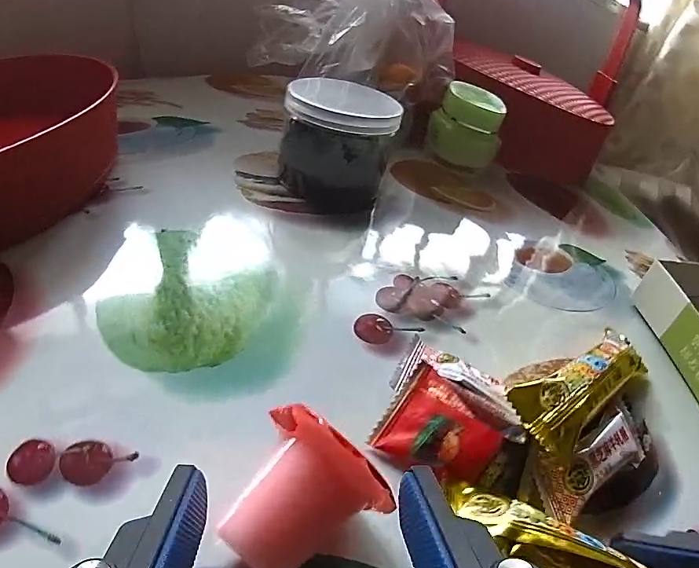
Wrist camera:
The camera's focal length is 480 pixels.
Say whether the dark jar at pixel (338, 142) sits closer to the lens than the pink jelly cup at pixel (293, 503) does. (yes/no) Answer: no
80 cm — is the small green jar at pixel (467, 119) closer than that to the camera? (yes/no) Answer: yes
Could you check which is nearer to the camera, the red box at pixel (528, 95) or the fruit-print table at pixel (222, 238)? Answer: Looks like the fruit-print table.
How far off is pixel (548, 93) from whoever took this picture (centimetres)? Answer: It's 40.0 cm away.
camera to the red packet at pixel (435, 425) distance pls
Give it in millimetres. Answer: I'd estimate 164 mm.
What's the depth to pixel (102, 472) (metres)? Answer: The camera is 0.135 m from pixel (102, 472).
